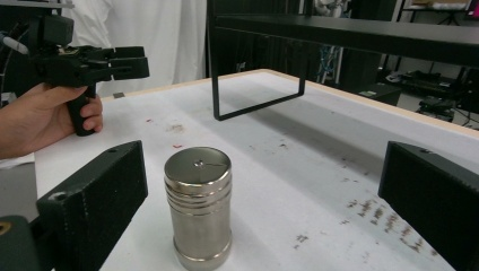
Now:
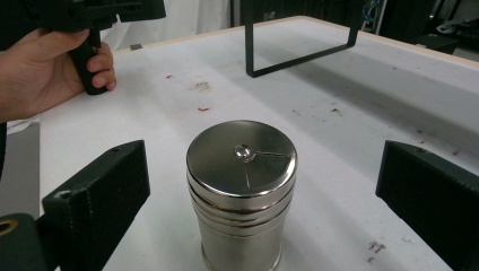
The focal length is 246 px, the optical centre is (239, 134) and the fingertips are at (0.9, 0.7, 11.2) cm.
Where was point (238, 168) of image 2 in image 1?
[195, 171]
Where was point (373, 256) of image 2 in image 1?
[298, 244]
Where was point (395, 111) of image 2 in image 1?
[328, 144]
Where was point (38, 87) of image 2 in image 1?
[38, 130]
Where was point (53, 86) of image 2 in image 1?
[49, 129]
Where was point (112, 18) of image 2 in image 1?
[108, 77]
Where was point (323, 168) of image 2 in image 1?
[269, 187]
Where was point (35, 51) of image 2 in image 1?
[42, 101]
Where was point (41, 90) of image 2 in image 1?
[39, 132]
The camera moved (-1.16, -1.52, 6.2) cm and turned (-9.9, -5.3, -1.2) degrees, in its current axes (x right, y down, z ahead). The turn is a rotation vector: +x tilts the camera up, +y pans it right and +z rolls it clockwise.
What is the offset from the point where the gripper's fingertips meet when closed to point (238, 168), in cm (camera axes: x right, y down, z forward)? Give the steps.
In image 1: (195, 171)
Lens distortion: small
Without the rotation = (195, 171) rotated by (9.9, 5.3, 1.2) degrees = (218, 127)
Disparity in y = 127 − 168 = -41 px
Pixels from centre = 127 − 134 = -7 px
Depth = (focal length × move down − pixels from centre × move ahead) ÷ disparity = (246 × (-1.52) − (-7) × 6.2) ÷ (-41) = (-373.92 − (-43.4)) ÷ (-41) = -330.52 ÷ (-41) = 8.1 cm
Right of the camera = (x − centre x) × depth ÷ focal length = (238 − 239) × 8.1 ÷ 246 = 0.0 cm
Down from the camera = (y − centre y) × depth ÷ focal length = (168 − 134) × 8.1 ÷ 246 = 1.1 cm
Offset = (right, down, depth) − fingertips = (0.0, 1.1, 8.1) − (0.9, 0.7, 11.2) = (-0.9, 0.4, -3.1) cm
Would the fingertips close on that exact spot? maybe
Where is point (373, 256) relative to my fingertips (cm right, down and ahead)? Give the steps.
In image 1: (298, 244)
Lens distortion: small
Without the rotation = (298, 244) rotated by (9.9, 5.3, 1.2) degrees = (317, 200)
Disparity in x = 317 − 373 = -56 px
Pixels from centre = 317 − 239 = 78 px
Depth = (focal length × move right − pixels from centre × move ahead) ÷ disparity = (246 × (-1.16) − 78 × 6.2) ÷ (-56) = (-285.36 − 483.6) ÷ (-56) = -768.96 ÷ (-56) = 13.7 cm
Right of the camera = (x − centre x) × depth ÷ focal length = (373 − 239) × 13.7 ÷ 246 = 7.5 cm
Down from the camera = (y − centre y) × depth ÷ focal length = (256 − 134) × 13.7 ÷ 246 = 6.8 cm
Offset = (right, down, depth) − fingertips = (7.5, 6.8, 13.7) − (0.9, 0.7, 11.2) = (6.6, 6.1, 2.5) cm
Would the fingertips close on that exact spot? no
